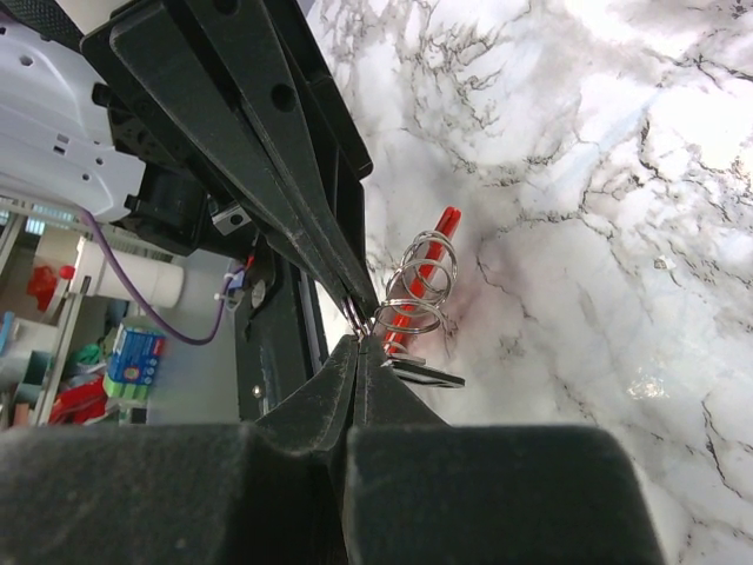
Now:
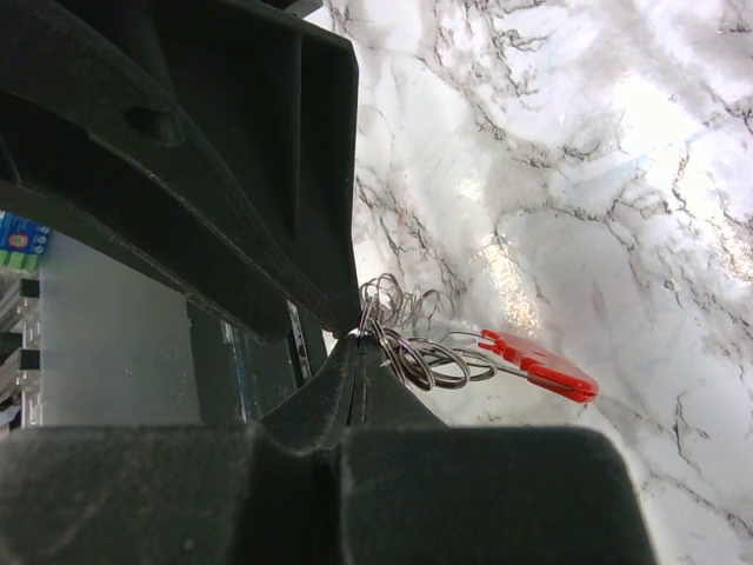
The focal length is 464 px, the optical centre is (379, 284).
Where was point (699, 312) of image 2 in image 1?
[702, 286]
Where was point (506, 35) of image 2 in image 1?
[467, 83]
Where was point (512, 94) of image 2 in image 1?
[478, 129]
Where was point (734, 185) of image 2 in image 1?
[705, 133]
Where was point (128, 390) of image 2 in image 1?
hidden
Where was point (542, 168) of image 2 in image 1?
[512, 185]
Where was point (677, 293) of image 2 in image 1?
[670, 271]
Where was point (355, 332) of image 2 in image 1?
moved
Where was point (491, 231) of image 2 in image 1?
[474, 262]
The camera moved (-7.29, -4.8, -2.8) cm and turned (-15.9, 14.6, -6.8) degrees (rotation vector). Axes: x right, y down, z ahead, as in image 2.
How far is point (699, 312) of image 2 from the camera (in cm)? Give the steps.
Match in image 1: (702, 286)
Lens distortion: small
With the camera's turn undone = (702, 286) rotated by (15.9, -14.6, 6.8) degrees = (561, 190)
Parallax in x = 561 - 699 = -138 px
Pixels from centre = 561 - 379 = 182 px
Depth = (focal length * move right - pixels from centre * move ahead) / parallax = (464 * (-7.29) - 182 * (-2.8)) / (-138) = (-3382.56 - (-509.6)) / (-138) = -2872.96 / (-138) = 20.8 cm
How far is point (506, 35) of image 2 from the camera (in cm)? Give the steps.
Match in image 1: (467, 83)
Lens distortion: small
With the camera's turn undone = (467, 83) rotated by (15.9, -14.6, 6.8) degrees = (387, -81)
Parallax in x = 387 - 506 = -119 px
Pixels from centre = 387 - 379 = 8 px
Depth = (focal length * move right - pixels from centre * move ahead) / parallax = (464 * (-7.29) - 8 * (-2.8)) / (-119) = (-3382.56 - (-22.4)) / (-119) = -3360.16 / (-119) = 28.2 cm
